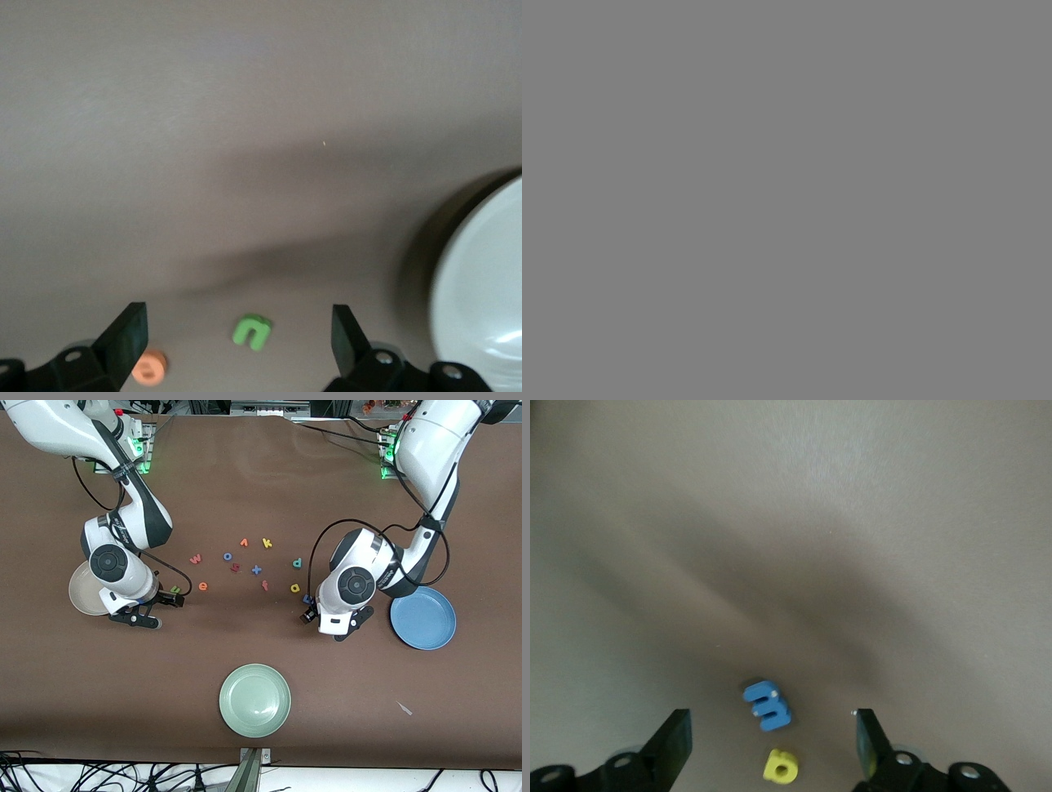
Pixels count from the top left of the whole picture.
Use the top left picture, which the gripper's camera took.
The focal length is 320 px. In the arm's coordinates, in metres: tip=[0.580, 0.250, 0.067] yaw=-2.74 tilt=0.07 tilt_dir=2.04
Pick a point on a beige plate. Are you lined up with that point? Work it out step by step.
Beige plate: pixel (482, 302)
Where the gripper would land: (247, 260)
Error right in the picture ≈ 0.177 m
Error up in the picture ≈ -0.036 m
Picture right, in the arm's axes = (cos(yaw), sin(yaw)) = (cos(-2.74), sin(-2.74)) = (-0.920, -0.391)
Picture up, in the arm's axes = (-sin(yaw), cos(yaw)) = (0.391, -0.920)
Move = error right × picture right + error up × picture up = 0.177 × (-0.920, -0.391) + (-0.036) × (0.391, -0.920) = (-0.177, -0.036) m
New position = tip + move = (0.580, 0.250) + (-0.177, -0.036) = (0.403, 0.214) m
Length of the move = √((-0.177)² + (-0.036)²) = 0.181 m
Lined up (within 0.02 m)? 0.181 ≥ 0.02, so no
